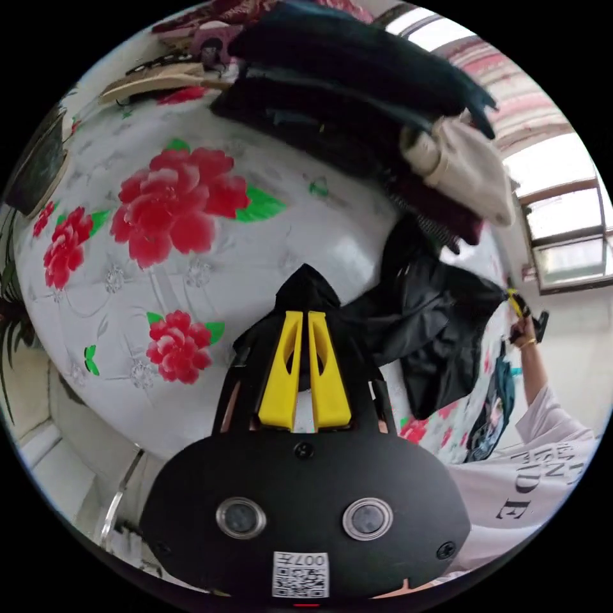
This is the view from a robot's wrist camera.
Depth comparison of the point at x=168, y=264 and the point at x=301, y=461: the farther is the point at x=168, y=264.
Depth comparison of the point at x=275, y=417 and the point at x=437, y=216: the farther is the point at x=437, y=216.
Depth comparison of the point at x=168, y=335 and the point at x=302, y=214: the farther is the point at x=302, y=214.
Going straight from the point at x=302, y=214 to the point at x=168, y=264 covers 8 inches.
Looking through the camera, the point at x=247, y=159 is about 8 inches away.
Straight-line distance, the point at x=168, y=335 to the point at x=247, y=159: 11 inches.
